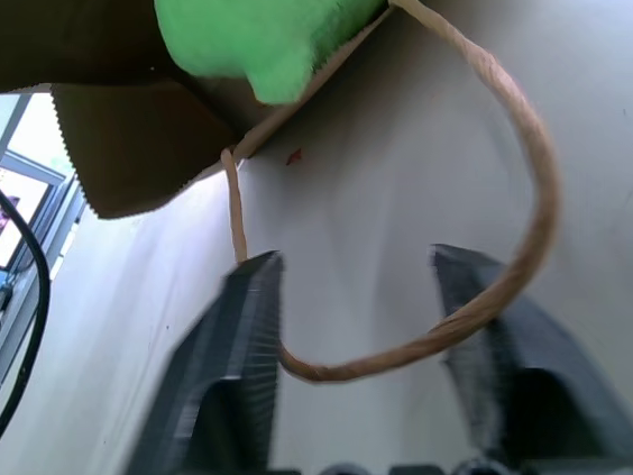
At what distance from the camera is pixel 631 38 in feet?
0.366

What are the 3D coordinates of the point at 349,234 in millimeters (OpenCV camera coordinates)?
(13, -1, 167)

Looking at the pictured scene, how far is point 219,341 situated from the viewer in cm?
7.0

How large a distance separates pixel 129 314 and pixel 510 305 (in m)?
0.320

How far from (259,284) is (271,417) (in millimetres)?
23

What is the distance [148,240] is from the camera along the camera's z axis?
0.377 metres

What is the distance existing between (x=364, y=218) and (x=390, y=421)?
74mm

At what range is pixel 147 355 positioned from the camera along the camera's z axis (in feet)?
0.919

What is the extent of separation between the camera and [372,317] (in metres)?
0.139

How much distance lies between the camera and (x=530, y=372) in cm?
6.3

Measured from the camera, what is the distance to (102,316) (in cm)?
38.5

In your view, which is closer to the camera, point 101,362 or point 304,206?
point 304,206

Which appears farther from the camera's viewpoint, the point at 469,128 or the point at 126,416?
the point at 126,416

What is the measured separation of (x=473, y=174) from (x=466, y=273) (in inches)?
2.32

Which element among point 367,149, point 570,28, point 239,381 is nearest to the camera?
point 239,381

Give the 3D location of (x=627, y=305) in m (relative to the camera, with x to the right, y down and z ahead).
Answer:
(0.065, 0.014, 0.090)

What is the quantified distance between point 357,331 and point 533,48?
102 millimetres

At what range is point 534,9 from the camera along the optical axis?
0.136 metres

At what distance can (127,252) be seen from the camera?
412 mm

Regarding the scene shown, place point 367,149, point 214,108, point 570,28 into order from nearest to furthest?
point 570,28 → point 367,149 → point 214,108

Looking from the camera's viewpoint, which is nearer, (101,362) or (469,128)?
(469,128)

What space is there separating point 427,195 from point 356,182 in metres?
0.040

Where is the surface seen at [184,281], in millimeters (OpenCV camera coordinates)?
(-84, 28, 283)
